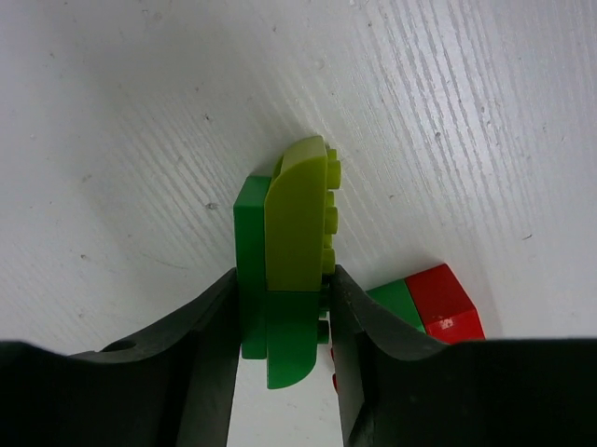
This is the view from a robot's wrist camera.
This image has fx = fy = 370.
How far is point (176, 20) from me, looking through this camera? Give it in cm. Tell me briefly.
The distance from the camera to point (176, 20) is 12.2 centimeters.
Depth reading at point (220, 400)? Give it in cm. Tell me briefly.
The range from the camera to point (220, 400) is 9.8 centimeters.
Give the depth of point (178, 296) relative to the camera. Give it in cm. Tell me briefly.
From where the picture was taken, point (178, 296) is about 16.9 centimeters away.
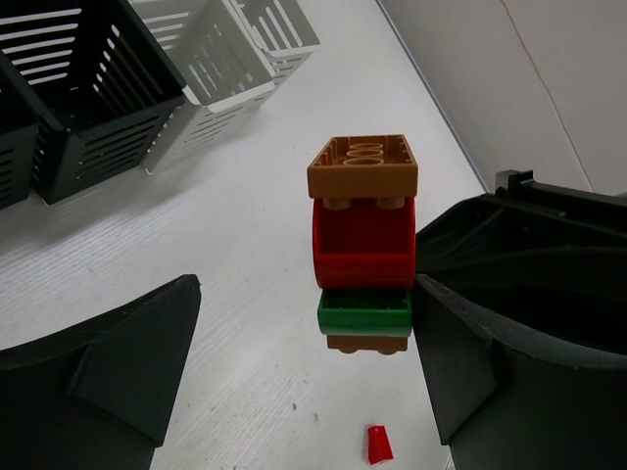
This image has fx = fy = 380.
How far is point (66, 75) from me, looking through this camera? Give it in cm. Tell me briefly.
The distance from the camera to point (66, 75) is 27.5 centimeters.
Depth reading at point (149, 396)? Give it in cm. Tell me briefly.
The range from the camera to point (149, 396) is 10.7 centimeters.
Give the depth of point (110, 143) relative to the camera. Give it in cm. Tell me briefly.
From where the picture was taken, point (110, 143) is about 23.3 centimeters away.
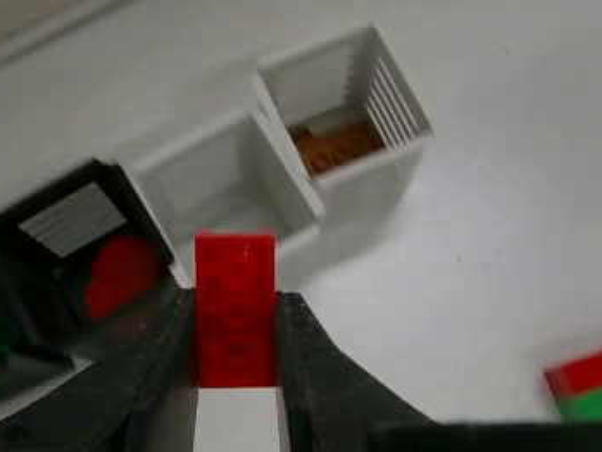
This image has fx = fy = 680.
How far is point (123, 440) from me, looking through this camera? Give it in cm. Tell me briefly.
The distance from the camera to point (123, 440) is 7.8 centimeters.
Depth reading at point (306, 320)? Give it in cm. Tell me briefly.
The range from the camera to point (306, 320) is 12.3 centimeters.
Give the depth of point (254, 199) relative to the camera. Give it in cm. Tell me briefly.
From where the picture was taken, point (254, 199) is about 47.1 centimeters away.
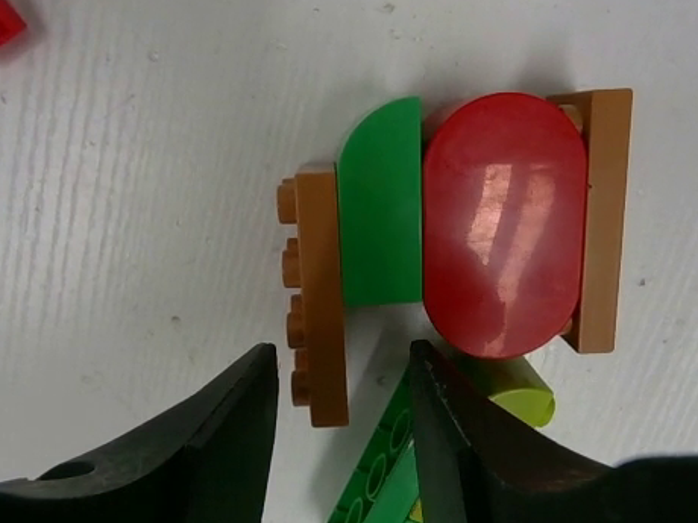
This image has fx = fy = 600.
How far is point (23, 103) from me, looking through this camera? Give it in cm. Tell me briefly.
The distance from the camera to point (23, 103) is 16.2 centimeters.
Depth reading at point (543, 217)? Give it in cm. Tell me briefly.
The range from the camera to point (543, 217) is 13.7 centimeters.
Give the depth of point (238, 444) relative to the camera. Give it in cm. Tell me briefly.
From where the picture was taken, point (238, 444) is about 10.2 centimeters away.
